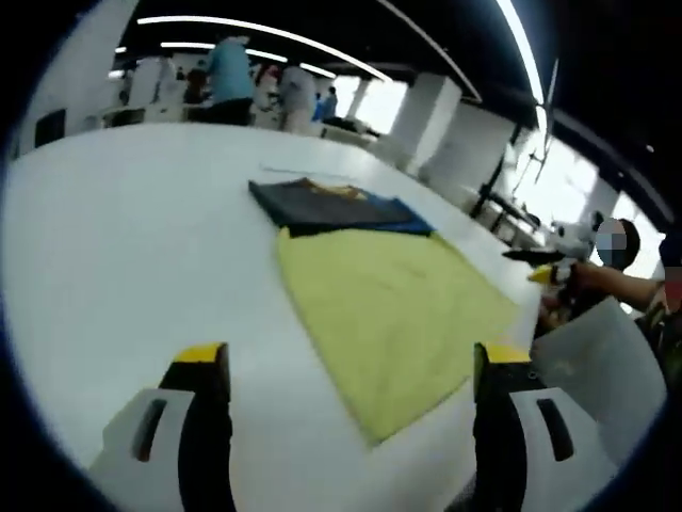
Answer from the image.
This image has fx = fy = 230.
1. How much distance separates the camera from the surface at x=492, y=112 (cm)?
Around 332 cm.
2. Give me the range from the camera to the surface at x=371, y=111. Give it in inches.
Around 186 in.
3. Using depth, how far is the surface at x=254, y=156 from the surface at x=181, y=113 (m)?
Around 1.85 m.
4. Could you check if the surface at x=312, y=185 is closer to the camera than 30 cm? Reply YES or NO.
NO.
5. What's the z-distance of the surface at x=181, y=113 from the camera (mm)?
Around 1337 mm.
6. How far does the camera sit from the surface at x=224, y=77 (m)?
Around 1.16 m.
